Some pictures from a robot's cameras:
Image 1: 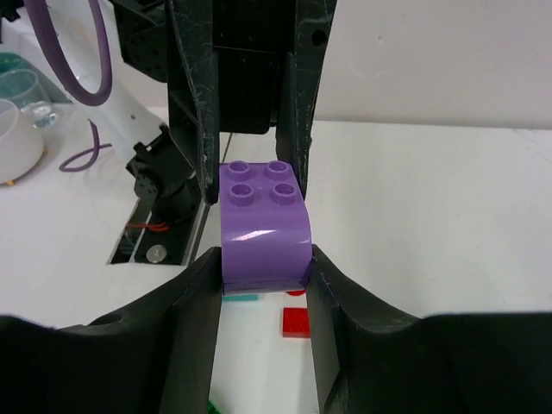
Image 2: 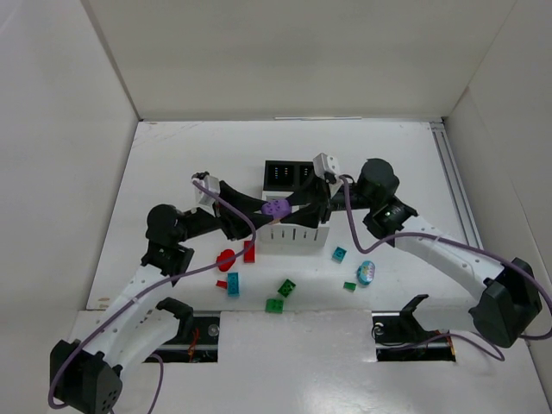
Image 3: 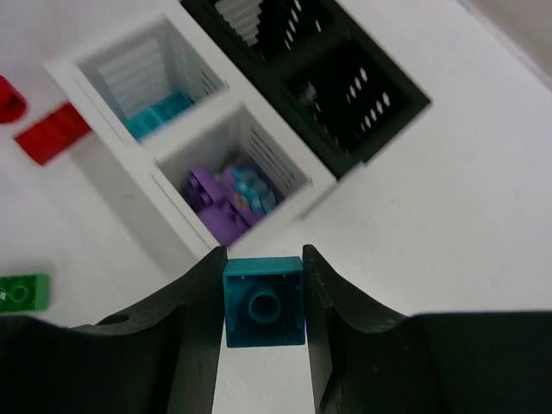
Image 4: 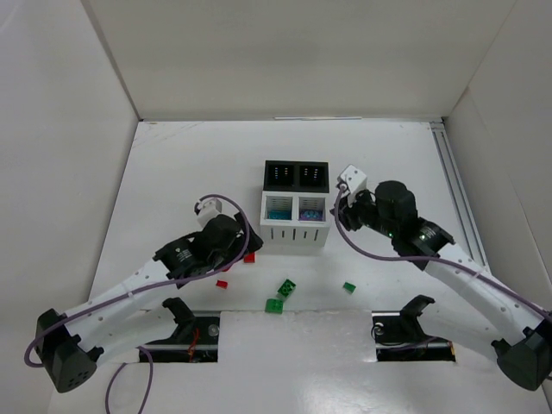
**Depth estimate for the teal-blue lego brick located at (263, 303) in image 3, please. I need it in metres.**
That's 0.125 m.

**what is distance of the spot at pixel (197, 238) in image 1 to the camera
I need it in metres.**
Maybe 0.525 m.

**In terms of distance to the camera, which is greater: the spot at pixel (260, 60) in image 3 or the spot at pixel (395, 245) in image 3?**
Probably the spot at pixel (395, 245) in image 3.

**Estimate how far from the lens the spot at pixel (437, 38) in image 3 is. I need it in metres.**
Somewhere near 0.456 m.

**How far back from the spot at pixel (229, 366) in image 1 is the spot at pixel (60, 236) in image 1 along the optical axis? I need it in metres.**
Just about 0.135 m.

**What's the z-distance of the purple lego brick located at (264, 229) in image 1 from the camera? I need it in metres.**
Estimated at 0.122 m.

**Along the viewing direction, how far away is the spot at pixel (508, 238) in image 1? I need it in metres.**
0.509 m, roughly.

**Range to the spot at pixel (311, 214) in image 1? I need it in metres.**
It's roughly 0.551 m from the lens.

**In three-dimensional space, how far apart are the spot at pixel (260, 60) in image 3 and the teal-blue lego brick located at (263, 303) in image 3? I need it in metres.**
Close to 0.194 m.

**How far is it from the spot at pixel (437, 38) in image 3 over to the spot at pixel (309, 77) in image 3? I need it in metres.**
About 0.283 m.

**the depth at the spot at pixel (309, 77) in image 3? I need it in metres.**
0.284 m.

